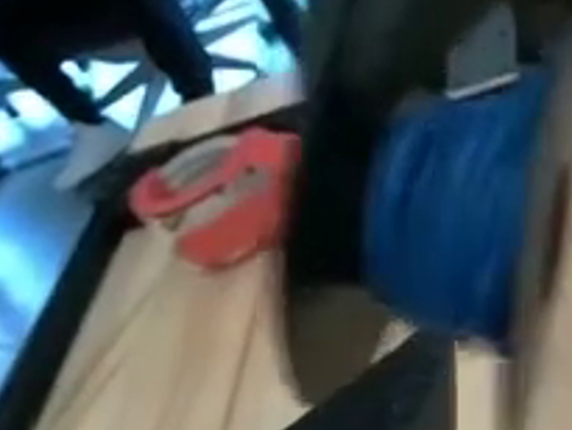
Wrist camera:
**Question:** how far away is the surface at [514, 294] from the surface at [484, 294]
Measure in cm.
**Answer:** 0.4 cm

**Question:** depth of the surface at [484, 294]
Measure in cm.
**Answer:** 11.3 cm

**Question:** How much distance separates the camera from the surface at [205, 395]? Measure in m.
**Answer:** 0.534 m

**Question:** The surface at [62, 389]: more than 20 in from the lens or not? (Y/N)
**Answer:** Y

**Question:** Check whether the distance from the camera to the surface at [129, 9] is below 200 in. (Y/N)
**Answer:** Y

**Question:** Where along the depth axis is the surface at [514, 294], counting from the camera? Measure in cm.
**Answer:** 11.1 cm

